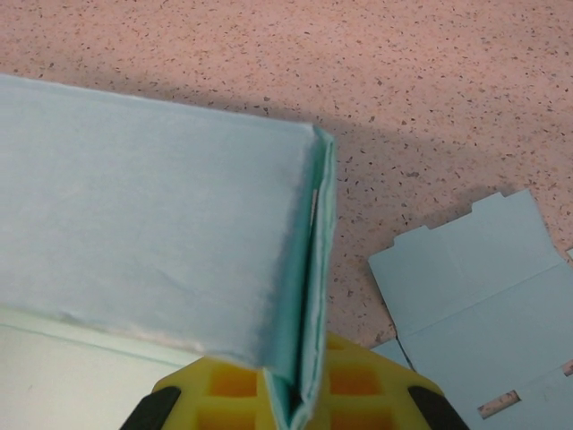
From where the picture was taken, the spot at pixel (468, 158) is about 21.2 cm away.
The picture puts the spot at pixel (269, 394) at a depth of 6.1 cm.
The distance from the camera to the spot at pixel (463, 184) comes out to 20.5 cm.
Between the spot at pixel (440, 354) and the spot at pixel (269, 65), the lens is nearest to the spot at pixel (440, 354).
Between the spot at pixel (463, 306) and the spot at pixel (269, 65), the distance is 20.0 cm.
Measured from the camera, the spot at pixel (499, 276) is 18.0 cm away.
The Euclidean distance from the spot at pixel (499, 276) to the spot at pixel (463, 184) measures 5.6 cm.
